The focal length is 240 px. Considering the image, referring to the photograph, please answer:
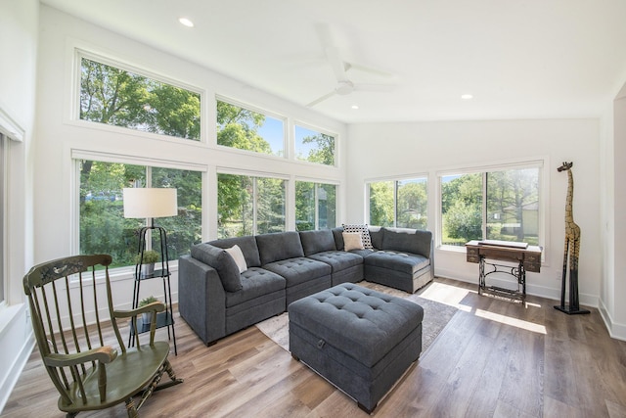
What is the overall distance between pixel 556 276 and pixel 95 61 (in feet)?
21.8

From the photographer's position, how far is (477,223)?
4168 mm

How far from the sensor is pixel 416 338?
205cm

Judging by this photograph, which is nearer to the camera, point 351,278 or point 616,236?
point 616,236

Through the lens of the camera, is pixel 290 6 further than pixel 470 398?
Yes

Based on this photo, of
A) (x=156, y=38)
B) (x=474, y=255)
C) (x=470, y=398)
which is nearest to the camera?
(x=470, y=398)

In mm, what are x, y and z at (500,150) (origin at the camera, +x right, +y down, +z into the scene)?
(2993, -938, 3832)

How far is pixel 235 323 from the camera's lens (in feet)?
8.34

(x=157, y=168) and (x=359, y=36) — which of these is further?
(x=157, y=168)

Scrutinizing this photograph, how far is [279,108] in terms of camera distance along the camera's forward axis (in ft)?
14.8

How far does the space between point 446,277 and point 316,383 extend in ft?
11.5

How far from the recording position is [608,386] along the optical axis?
180 cm

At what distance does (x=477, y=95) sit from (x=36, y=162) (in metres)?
4.94

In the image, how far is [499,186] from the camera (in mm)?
3930

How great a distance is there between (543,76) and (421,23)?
1333mm

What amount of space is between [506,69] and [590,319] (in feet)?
9.90

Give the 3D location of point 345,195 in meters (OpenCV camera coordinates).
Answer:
(0.82, -0.34, 6.00)

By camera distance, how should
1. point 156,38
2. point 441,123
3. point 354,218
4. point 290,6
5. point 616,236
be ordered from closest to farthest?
point 290,6 < point 616,236 < point 156,38 < point 441,123 < point 354,218

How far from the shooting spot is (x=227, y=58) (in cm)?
318

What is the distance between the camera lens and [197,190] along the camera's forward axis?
142 inches

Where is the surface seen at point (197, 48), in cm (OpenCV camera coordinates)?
(-147, -203, 304)

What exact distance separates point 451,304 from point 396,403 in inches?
79.9

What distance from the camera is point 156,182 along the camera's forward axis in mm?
3236
